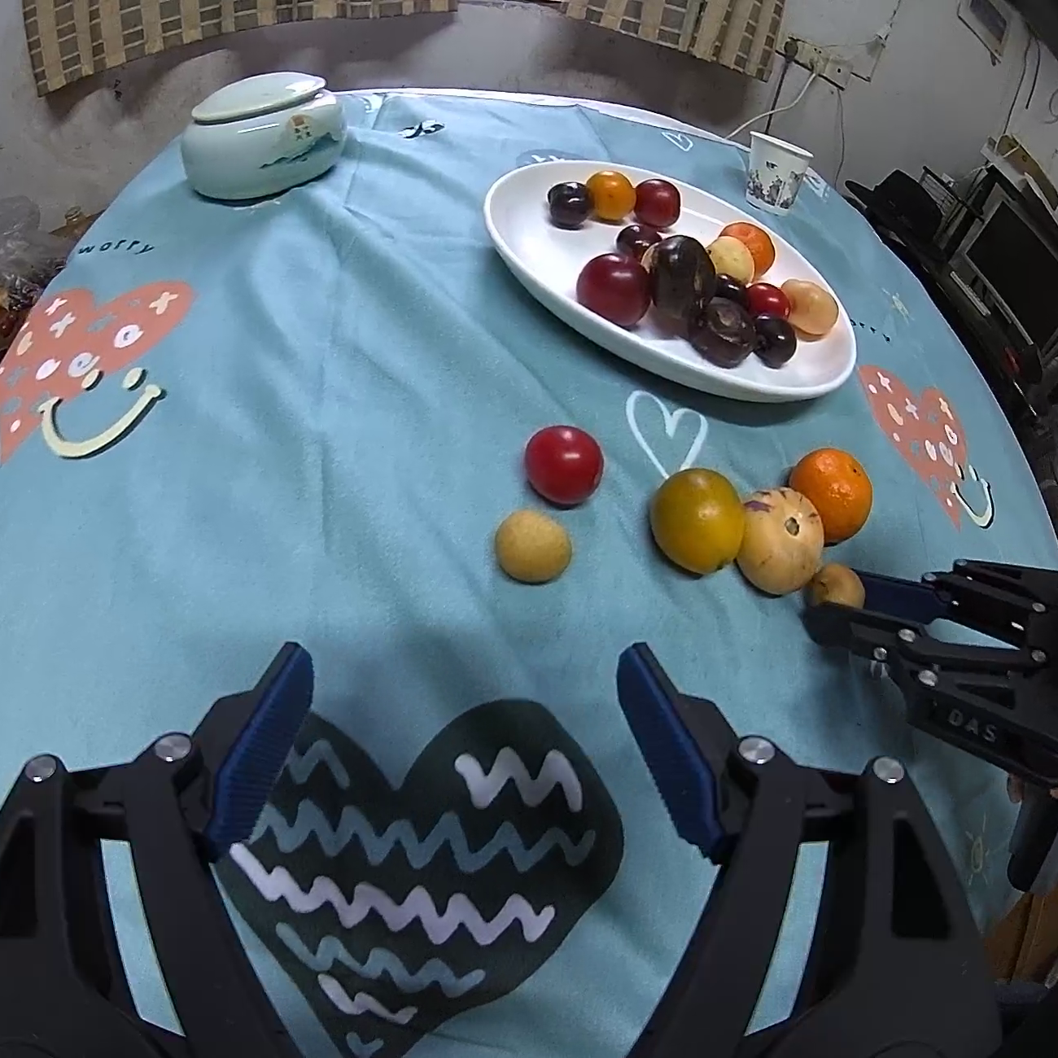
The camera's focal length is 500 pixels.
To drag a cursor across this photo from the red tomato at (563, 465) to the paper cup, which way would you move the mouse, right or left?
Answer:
right
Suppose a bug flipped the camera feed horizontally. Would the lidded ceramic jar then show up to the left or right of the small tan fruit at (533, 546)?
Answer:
right
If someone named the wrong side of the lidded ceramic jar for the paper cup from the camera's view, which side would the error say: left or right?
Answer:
left
